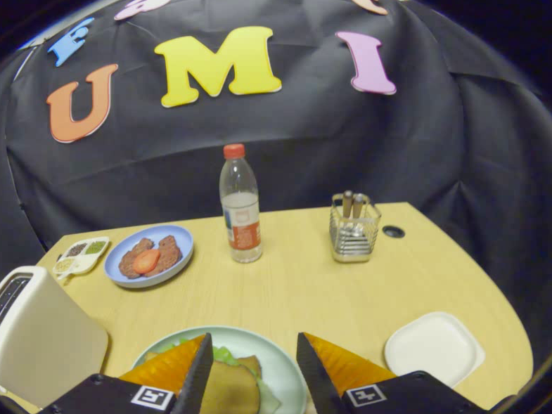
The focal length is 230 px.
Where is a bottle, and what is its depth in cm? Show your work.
Pixel: (238, 191)
Opposite edges: (222, 205), (257, 201)
Span in pixels = √((257 - 222)² + (205 - 201)²) = 35 px
Real span ≈ 5.8 cm
Distance = focal length · real span / span in pixels = 230 · 5.8 / 35 = 38.1 cm
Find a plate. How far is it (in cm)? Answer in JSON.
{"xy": [276, 377], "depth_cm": 20.6}
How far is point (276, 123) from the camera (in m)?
0.584
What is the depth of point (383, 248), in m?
0.422
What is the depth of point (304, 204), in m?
0.739
